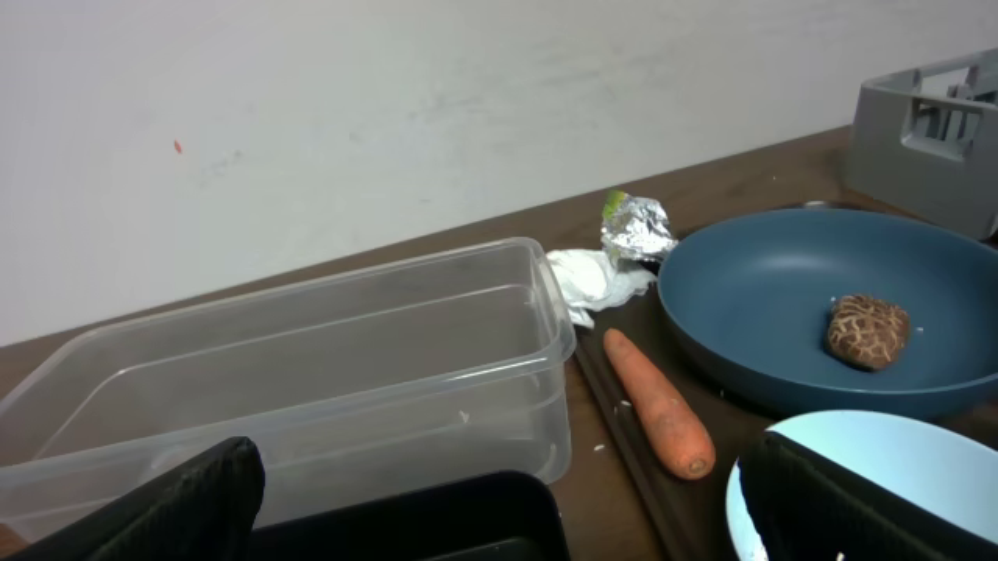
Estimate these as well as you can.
[request] Does the distance from the fingertips to the dark blue plate at (753, 275), in a straight line, come to at most 52 centimeters? Reply YES or NO.
[reply] YES
[request] Would getting the dark blue plate at (753, 275) to the carrot involve moving it closer to the camera or farther from the camera?
[reply] closer
[request] Is the carrot left or right of the fingertips from this viewpoint?
[reply] right
[request] Answer down or up: on screen, which way is the carrot from the dark blue plate at (753, 275)?
[reply] down
